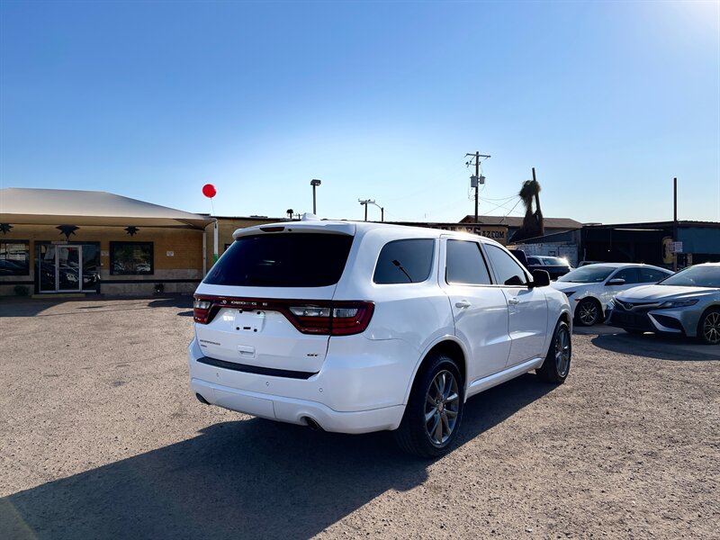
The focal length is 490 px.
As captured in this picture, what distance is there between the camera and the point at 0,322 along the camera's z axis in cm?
1230

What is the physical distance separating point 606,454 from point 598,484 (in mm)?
599

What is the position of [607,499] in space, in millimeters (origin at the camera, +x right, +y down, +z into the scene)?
(1636, 1517, 3227)

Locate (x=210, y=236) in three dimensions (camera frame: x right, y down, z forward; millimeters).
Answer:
(-7220, -1626, 23469)

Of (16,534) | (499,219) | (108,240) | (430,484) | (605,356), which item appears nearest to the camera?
(16,534)

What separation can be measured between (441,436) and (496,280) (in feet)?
5.88

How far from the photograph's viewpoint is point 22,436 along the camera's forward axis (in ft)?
14.3

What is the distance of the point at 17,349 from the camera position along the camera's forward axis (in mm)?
8641

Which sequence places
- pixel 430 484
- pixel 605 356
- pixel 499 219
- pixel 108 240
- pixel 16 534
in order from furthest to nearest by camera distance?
pixel 499 219, pixel 108 240, pixel 605 356, pixel 430 484, pixel 16 534

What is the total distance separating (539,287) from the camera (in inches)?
227

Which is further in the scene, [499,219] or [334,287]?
[499,219]

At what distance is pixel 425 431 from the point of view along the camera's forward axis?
366 cm

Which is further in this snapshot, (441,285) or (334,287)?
(441,285)

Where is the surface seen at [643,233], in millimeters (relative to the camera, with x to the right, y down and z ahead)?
(19674, -2525, 33750)

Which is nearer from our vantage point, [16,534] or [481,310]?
[16,534]

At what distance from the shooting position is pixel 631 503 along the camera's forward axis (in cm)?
317

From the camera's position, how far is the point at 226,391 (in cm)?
363

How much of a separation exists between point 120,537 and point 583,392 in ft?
16.4

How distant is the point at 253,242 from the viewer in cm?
395

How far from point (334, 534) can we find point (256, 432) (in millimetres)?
1841

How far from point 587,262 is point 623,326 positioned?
2293 cm

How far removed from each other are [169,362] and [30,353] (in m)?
2.76

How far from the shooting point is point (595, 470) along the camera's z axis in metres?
3.66
